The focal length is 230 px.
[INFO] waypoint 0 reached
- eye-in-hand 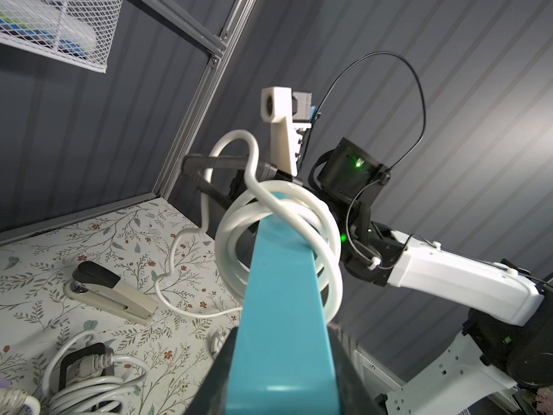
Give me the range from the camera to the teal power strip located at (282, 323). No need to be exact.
around 77 mm
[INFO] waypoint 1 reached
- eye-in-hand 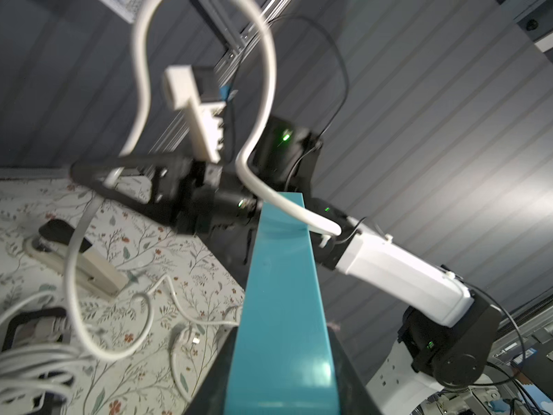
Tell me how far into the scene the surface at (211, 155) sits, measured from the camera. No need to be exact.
around 224 mm
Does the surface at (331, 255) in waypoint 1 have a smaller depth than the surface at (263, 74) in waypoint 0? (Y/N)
Y
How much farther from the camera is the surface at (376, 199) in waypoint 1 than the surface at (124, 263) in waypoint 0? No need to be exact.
130 mm
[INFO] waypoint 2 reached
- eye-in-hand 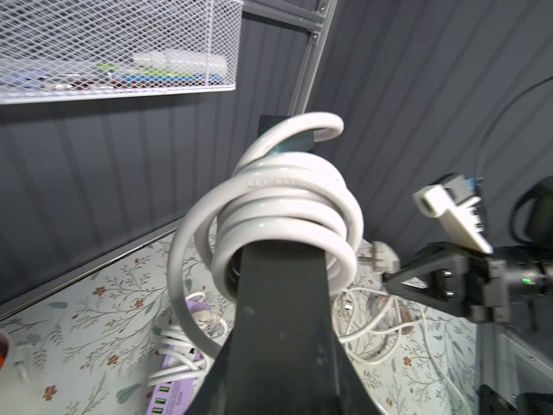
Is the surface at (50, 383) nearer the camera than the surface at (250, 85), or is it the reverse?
the surface at (50, 383)
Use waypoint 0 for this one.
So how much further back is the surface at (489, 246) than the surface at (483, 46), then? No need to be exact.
around 84 mm
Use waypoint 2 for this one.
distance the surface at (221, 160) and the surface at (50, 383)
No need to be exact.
around 494 mm
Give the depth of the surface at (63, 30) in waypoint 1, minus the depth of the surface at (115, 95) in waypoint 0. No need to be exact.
-118 mm
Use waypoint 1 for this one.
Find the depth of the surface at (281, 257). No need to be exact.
around 111 mm
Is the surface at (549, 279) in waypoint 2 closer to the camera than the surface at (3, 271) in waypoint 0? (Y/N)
Y
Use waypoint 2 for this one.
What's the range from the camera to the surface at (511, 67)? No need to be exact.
around 445 mm
